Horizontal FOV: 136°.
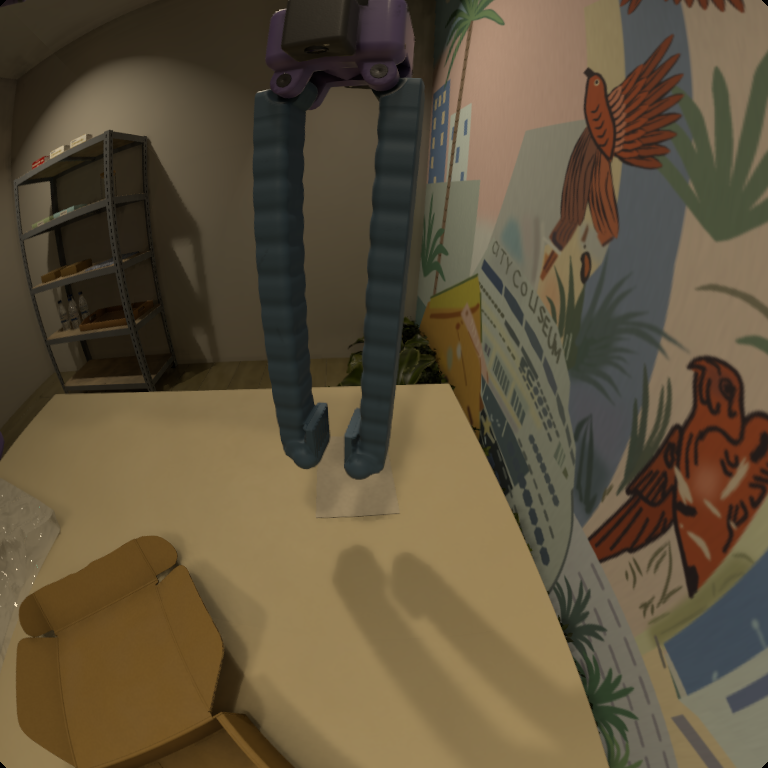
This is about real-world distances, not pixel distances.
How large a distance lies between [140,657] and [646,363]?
732 mm

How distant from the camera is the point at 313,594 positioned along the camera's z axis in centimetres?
24.6

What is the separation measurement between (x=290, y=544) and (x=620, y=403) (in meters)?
0.569

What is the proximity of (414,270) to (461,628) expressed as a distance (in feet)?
6.333

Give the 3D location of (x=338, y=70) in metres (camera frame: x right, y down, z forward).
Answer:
(-0.025, -0.174, 0.119)

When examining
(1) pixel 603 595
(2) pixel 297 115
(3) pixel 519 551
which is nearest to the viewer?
(2) pixel 297 115

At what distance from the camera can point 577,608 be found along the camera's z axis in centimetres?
51.6

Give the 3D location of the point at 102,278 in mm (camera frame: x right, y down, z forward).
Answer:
(-1964, -736, 1577)

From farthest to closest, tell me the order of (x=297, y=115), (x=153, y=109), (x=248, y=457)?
(x=153, y=109) → (x=248, y=457) → (x=297, y=115)

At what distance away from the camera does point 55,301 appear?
5.069 feet

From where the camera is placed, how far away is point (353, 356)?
1.909 metres

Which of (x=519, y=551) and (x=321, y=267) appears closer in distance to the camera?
(x=519, y=551)

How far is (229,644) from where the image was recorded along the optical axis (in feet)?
0.626

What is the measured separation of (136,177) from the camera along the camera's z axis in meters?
1.293

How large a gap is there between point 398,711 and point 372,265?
0.317 meters

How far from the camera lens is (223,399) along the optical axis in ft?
1.591

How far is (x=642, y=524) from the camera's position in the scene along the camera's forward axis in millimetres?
396

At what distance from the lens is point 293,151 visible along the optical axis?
5.97 inches

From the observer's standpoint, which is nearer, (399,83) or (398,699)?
(399,83)

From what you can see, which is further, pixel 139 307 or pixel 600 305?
pixel 139 307

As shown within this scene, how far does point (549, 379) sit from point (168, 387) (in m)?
2.086

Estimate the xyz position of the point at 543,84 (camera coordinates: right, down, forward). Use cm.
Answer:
(40.3, -75.7, 49.7)

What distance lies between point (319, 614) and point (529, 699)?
0.652 feet
